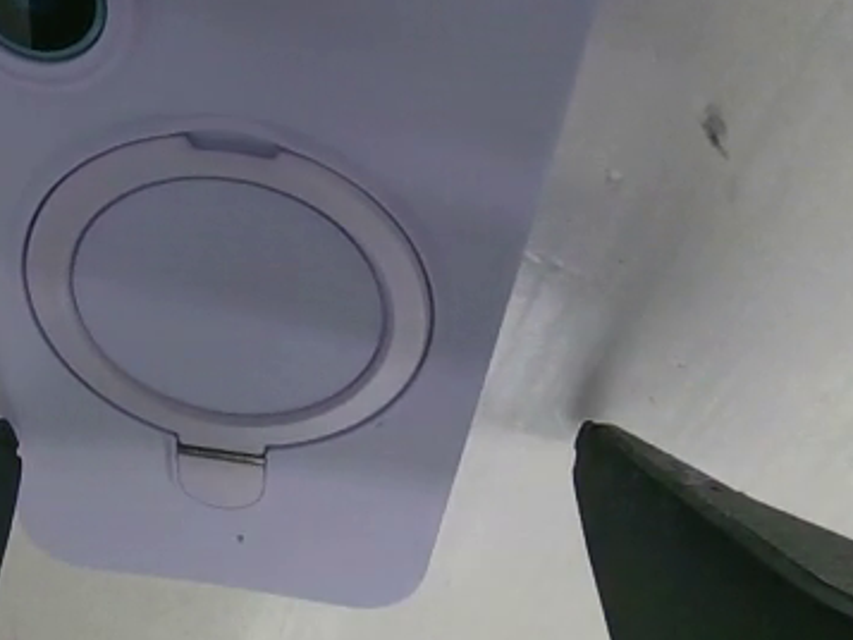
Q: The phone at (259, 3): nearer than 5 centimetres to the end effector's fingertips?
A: no
